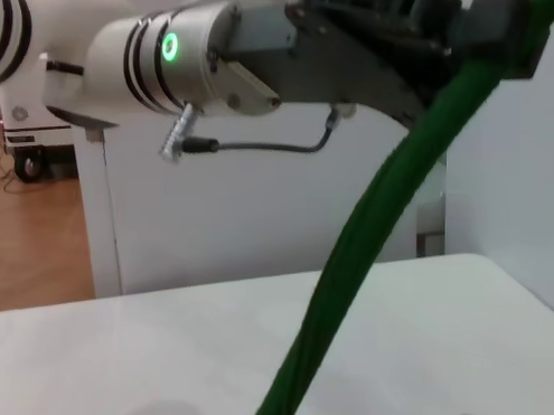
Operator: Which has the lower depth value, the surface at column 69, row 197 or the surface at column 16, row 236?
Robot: the surface at column 16, row 236
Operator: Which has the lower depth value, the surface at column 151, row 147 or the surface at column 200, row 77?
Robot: the surface at column 200, row 77
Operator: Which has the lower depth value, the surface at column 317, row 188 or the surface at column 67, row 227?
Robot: the surface at column 317, row 188
